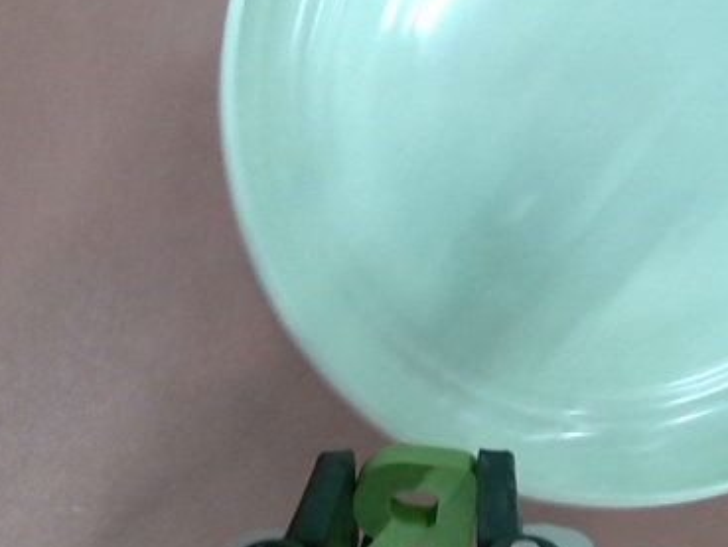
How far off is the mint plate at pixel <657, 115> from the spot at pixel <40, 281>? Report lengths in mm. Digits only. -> 166
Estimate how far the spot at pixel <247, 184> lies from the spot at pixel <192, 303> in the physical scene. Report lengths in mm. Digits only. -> 49
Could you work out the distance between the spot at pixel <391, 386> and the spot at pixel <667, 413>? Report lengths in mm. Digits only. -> 78
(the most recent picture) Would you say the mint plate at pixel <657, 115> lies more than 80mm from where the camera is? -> Yes.
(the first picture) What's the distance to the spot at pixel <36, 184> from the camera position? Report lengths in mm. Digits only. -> 204
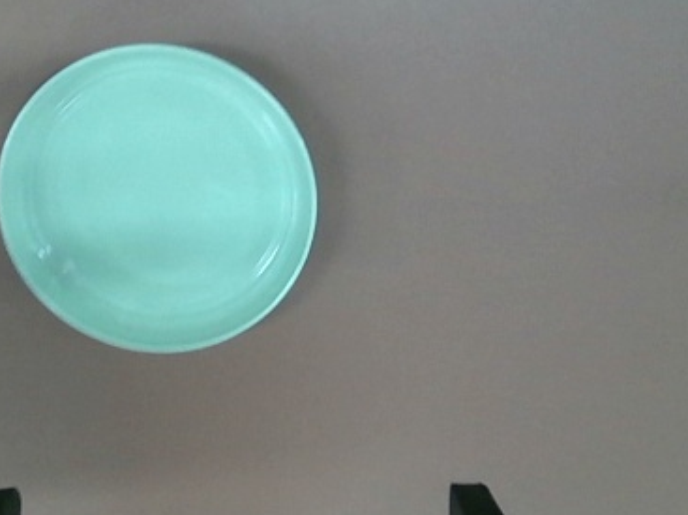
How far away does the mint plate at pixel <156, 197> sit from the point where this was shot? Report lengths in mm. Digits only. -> 463
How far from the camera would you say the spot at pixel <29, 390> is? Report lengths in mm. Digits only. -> 506
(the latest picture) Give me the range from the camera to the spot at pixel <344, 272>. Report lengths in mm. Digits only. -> 497
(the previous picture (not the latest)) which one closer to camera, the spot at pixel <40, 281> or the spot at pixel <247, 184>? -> spot at pixel <247, 184>
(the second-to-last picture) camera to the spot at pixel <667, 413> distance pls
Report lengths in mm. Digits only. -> 204
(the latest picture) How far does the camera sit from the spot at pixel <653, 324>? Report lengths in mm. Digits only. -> 533
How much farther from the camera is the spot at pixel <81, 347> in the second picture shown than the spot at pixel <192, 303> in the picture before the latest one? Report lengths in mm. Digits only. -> 287
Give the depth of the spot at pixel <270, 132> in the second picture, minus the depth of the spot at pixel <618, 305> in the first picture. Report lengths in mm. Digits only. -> 249
